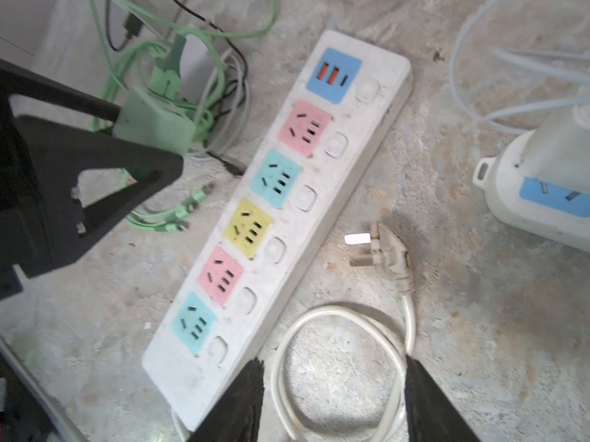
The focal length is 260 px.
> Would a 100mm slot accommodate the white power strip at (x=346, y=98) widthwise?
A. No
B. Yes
B. Yes
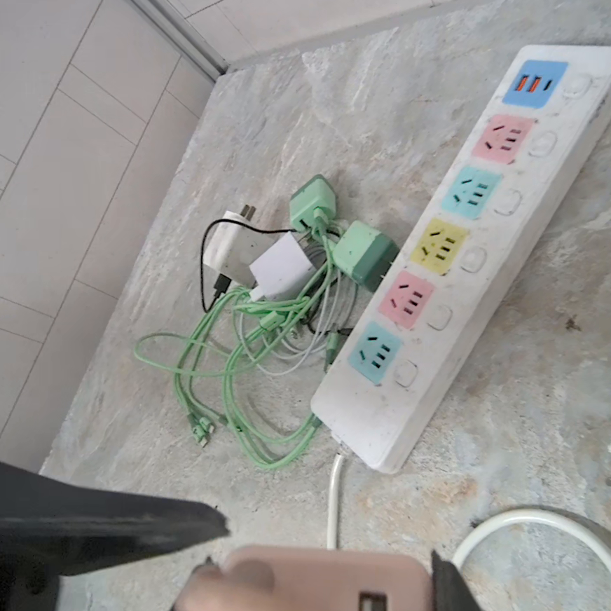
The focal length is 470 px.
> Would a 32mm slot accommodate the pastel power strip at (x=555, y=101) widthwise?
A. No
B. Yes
A. No
